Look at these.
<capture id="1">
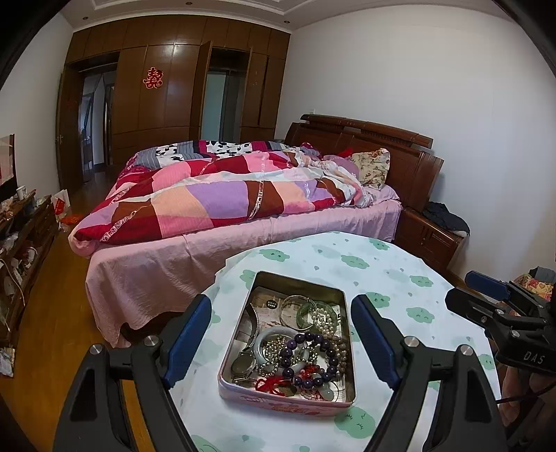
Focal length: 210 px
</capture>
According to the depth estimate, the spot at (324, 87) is 222.1 centimeters from the camera.
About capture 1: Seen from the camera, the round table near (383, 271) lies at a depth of 45.7 centimeters.
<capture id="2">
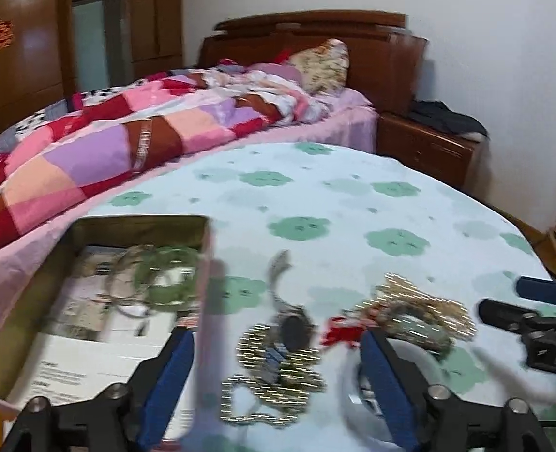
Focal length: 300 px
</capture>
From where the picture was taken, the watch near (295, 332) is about 19.2 centimeters away.
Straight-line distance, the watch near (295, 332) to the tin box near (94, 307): 16.8 centimeters.
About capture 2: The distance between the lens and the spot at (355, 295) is 24.0 centimeters.
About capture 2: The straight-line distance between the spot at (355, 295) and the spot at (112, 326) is 20.1 centimeters.
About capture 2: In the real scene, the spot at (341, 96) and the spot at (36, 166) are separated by 140.1 centimeters, point to point.
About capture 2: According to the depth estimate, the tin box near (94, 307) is 21.1 centimeters from the camera.
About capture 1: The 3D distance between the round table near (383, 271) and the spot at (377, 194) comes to 117.7 centimeters.
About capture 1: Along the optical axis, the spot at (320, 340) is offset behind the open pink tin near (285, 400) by 9.4 centimeters.
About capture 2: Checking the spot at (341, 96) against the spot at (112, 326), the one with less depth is the spot at (112, 326).
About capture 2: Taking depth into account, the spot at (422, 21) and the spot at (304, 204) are 168.3 centimeters apart.
